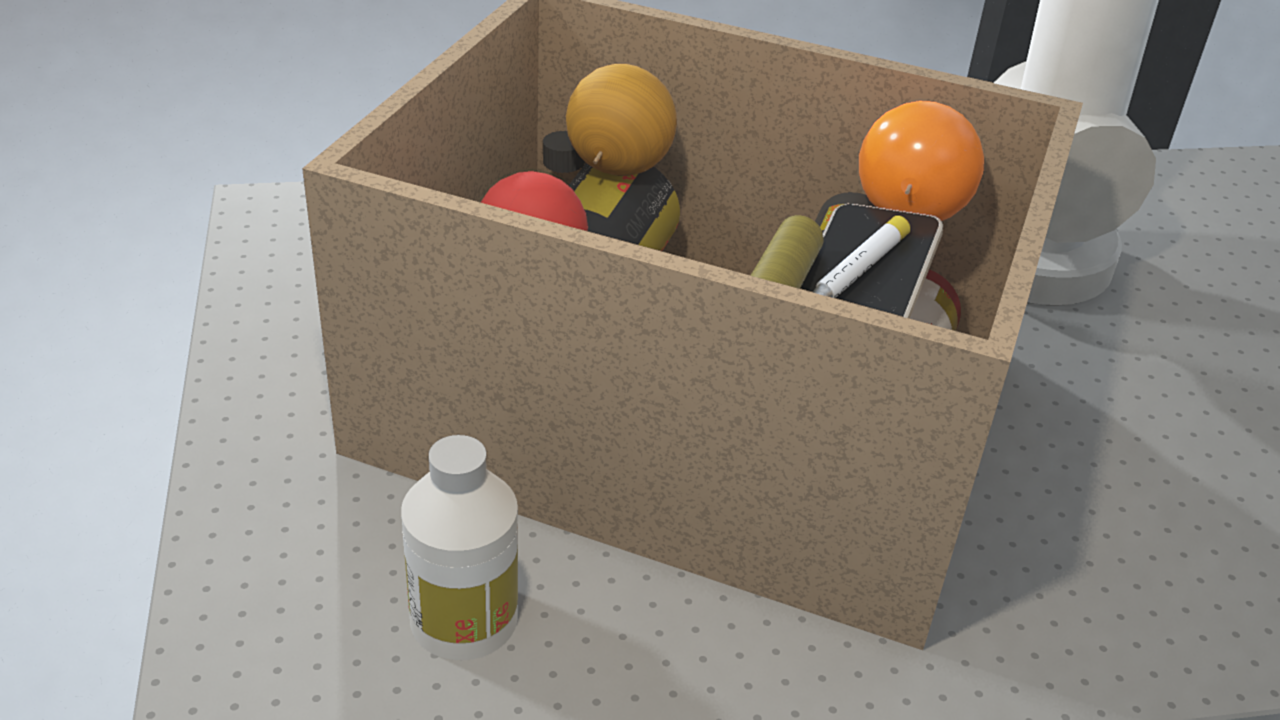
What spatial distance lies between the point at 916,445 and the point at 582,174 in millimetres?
358

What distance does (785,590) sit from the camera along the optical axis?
789 mm

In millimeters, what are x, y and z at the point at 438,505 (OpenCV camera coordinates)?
(-107, 77, 693)

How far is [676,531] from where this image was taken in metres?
0.80

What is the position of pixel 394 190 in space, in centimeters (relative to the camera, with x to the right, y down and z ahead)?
(-13.6, -9.4, 72.6)

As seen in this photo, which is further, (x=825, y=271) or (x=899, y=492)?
(x=825, y=271)

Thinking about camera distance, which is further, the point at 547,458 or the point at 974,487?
the point at 974,487

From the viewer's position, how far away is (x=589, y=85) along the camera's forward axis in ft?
2.88

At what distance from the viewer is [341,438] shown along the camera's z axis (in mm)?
865

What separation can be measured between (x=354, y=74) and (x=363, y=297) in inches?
87.46

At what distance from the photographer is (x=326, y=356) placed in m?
0.82

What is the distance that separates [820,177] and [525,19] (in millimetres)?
241

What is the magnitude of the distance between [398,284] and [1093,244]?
598mm

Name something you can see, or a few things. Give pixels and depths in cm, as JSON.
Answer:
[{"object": "cap", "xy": [560, 153], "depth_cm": 94.7}, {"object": "marker", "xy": [863, 257], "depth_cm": 80.5}]

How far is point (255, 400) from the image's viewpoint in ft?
3.00

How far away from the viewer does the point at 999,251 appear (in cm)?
92.9

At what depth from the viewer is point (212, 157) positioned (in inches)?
101.06

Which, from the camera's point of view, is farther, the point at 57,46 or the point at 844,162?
the point at 57,46
